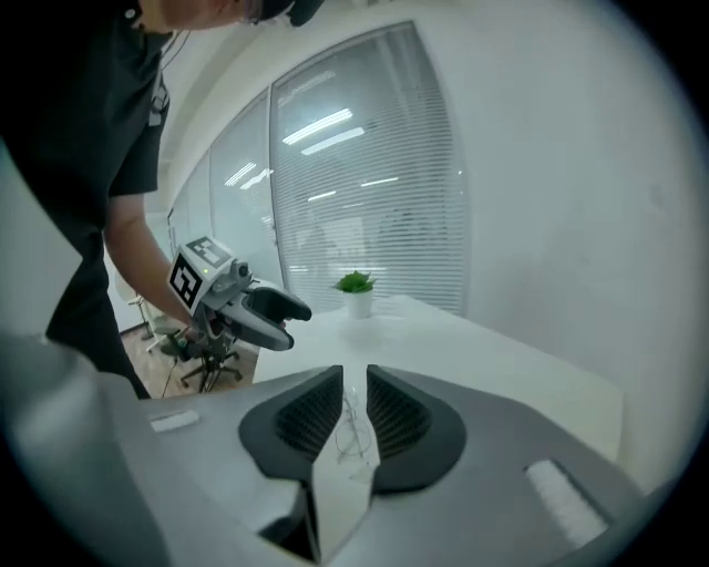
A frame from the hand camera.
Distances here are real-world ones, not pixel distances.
1. Checking: how far is point (299, 233) from point (490, 348)?
106.5 centimetres.
2. What is the depth value of point (462, 165)?
56.6 centimetres.
3. camera to point (359, 245) distance pls
87.7 centimetres.
4. What distance separates point (490, 348) from the camera?
32.8 centimetres.
5. Compute the norm of the vector from point (462, 165) to point (334, 176).
63.3 centimetres.
6. Give the depth of point (334, 176) relative to the camera.
81.7 centimetres.
